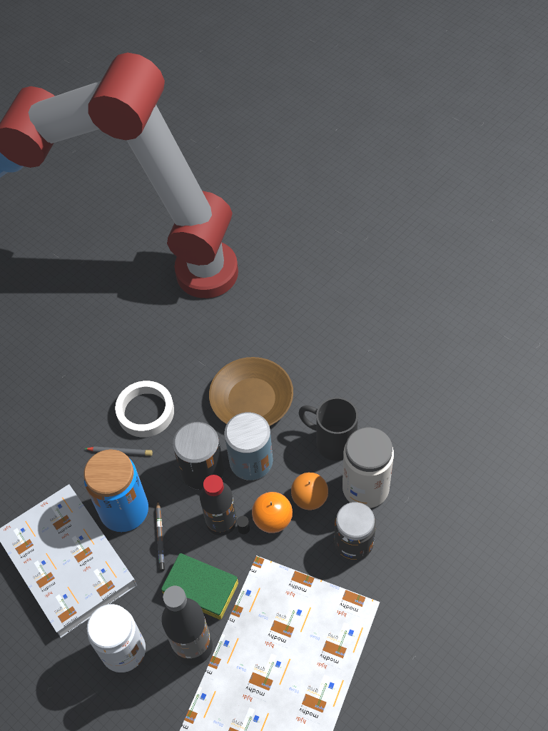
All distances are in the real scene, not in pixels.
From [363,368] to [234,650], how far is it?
54.9 centimetres

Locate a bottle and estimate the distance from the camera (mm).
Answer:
(185, 627), 1395 mm

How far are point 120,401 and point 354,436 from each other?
0.441m

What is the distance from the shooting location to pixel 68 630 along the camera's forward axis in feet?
5.121

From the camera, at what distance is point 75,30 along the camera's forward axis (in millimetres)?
2307

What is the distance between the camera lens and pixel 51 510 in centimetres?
163.9

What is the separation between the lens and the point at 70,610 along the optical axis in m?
1.549

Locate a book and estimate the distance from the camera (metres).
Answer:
(66,560), 1.593 metres

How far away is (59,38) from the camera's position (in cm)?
229.3

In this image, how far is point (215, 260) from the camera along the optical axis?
1.841 m

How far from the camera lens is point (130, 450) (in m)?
1.713

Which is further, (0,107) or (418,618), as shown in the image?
(0,107)

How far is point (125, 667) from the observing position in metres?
1.502

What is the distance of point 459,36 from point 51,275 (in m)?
1.065

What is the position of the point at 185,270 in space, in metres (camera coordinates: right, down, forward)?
(-0.167, -0.179, 1.882)

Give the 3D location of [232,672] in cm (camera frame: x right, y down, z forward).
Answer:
(-6.3, 46.6, 151.7)

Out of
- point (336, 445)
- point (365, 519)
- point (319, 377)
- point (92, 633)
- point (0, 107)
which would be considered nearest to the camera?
point (92, 633)

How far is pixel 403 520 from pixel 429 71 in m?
1.061
